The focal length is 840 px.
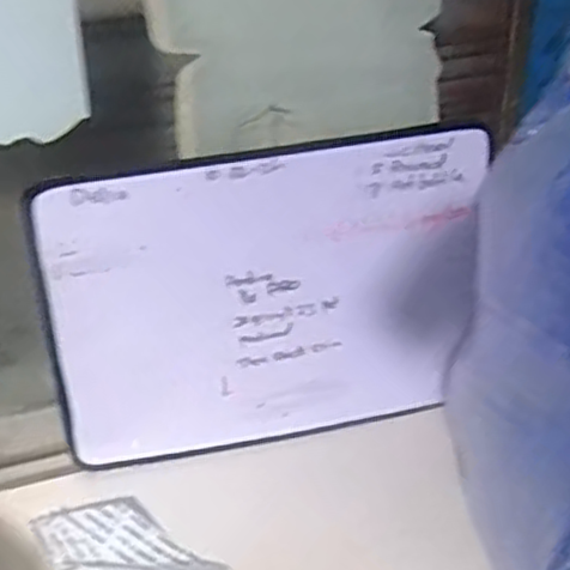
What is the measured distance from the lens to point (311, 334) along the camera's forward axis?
762 millimetres

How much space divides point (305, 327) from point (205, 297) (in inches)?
3.86

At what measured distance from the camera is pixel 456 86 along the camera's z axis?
3.357 ft

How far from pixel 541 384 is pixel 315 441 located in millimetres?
358

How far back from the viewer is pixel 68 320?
696mm

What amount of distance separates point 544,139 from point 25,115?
360 millimetres

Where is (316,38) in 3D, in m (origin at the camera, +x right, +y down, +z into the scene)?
(0.025, -0.192, 0.647)

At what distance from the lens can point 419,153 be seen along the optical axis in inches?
27.88

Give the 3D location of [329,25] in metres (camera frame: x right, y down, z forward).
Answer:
(0.035, -0.202, 0.644)

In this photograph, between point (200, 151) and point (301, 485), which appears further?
point (301, 485)

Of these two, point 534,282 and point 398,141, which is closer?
point 534,282

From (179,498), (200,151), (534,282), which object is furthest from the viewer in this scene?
(179,498)

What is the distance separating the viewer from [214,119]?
655 millimetres

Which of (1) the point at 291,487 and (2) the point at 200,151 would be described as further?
(1) the point at 291,487

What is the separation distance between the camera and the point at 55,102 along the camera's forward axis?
0.600 metres

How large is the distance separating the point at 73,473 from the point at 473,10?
0.666 metres

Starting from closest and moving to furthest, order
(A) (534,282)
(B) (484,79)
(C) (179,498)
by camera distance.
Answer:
(A) (534,282) → (C) (179,498) → (B) (484,79)

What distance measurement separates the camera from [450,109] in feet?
3.459

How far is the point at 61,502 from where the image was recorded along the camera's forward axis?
74.0 centimetres

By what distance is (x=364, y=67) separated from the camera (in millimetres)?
671

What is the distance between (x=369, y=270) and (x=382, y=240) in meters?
0.030

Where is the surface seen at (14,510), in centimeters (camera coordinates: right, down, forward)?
(-23.8, 19.8, 74.1)

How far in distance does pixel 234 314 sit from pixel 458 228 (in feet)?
0.700
